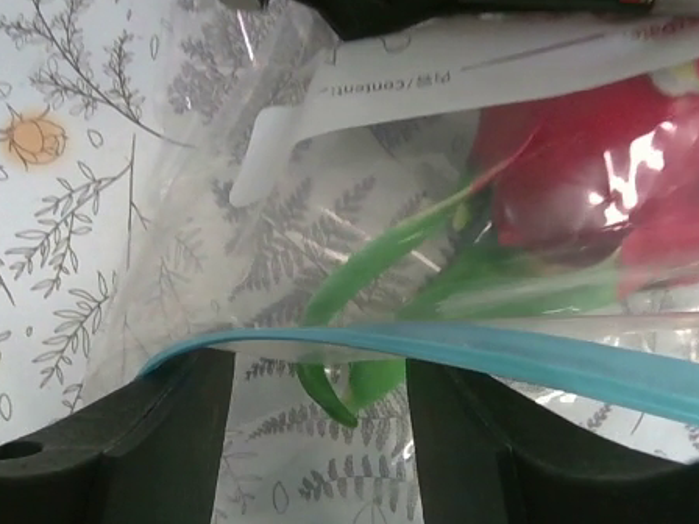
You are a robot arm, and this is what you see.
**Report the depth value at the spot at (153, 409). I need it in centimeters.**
8.9 centimeters

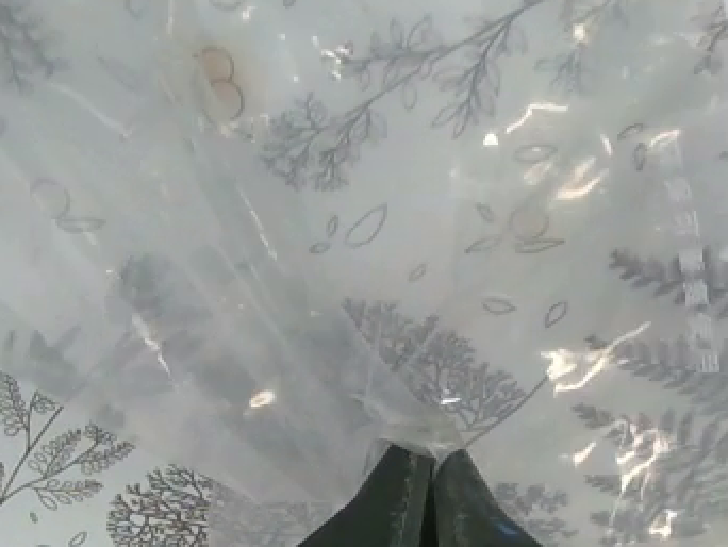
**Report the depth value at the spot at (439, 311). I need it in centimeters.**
17.5 centimeters

